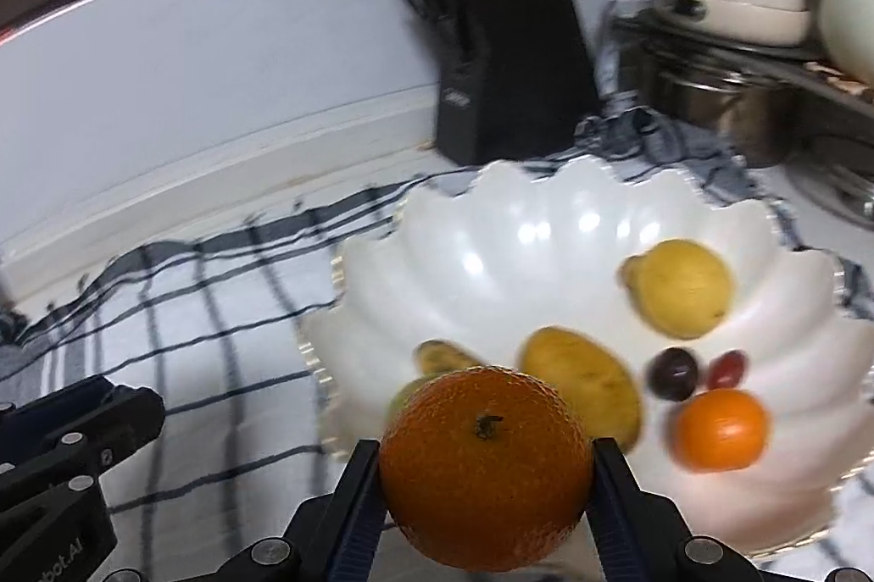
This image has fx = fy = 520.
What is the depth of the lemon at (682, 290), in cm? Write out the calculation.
Real span ≈ 5.8 cm
Opposite edges: (659, 243), (705, 334)
Apparent span = √((705 - 659)² + (334 - 243)²) = 102 px
Depth = focal length · real span / apparent span = 520 · 5.8 / 102 = 29.6 cm
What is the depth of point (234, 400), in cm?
29.0
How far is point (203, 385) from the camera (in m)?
0.299
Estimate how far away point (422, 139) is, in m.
0.545
